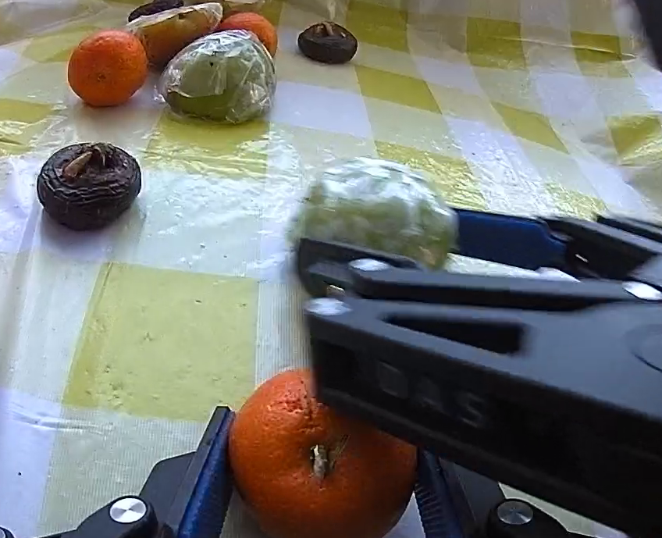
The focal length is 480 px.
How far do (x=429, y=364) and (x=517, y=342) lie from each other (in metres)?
0.015

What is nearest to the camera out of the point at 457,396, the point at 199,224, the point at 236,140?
the point at 457,396

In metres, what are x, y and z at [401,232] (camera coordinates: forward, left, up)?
(0.150, -0.022, 0.012)

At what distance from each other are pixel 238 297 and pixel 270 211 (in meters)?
0.049

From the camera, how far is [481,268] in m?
0.202

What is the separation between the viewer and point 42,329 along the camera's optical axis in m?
0.133

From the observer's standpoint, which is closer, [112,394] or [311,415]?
[311,415]

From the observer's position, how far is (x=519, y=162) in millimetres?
293

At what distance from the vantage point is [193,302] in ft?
0.512

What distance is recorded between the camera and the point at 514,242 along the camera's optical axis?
163 millimetres

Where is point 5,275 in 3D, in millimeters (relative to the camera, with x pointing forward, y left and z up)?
(142, 115, 0)

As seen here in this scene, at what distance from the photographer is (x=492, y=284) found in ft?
0.285

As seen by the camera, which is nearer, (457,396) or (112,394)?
(457,396)

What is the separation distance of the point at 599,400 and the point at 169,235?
0.157 m

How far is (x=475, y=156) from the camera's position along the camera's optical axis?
28.0cm

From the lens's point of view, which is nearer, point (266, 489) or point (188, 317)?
point (266, 489)

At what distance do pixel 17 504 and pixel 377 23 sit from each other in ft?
1.422

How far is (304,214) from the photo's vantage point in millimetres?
162

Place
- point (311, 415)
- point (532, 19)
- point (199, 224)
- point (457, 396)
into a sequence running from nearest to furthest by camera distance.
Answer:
point (457, 396), point (311, 415), point (199, 224), point (532, 19)

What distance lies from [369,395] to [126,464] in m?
0.074

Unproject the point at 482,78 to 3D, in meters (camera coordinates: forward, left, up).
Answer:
(0.386, -0.132, 0.169)

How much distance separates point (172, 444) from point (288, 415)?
45 millimetres

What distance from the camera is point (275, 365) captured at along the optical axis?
5.81 inches
